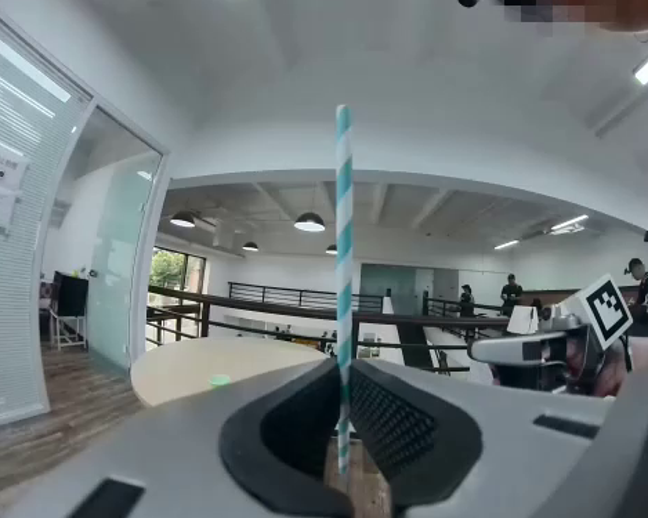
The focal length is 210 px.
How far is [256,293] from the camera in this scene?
751.2 centimetres

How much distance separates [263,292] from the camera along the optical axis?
24.335 feet

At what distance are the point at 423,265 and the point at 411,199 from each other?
2745 millimetres

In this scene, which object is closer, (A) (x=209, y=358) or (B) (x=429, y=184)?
(A) (x=209, y=358)

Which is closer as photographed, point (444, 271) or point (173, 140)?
point (173, 140)

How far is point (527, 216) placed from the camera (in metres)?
4.108

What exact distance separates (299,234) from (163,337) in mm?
5390

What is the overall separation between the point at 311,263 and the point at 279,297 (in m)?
1.691

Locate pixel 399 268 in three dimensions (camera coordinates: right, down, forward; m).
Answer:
(2.708, 0.346, 7.105)

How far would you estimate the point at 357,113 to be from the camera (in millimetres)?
1669

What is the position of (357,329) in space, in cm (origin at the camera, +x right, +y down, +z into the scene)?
(24.0, 52.3, 147.6)

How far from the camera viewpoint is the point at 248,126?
185.0 centimetres

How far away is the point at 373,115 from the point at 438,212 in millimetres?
4528

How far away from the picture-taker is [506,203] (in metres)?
3.876

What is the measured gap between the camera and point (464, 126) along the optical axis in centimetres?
148.9

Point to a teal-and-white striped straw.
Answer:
(343,256)

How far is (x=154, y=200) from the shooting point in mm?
1717
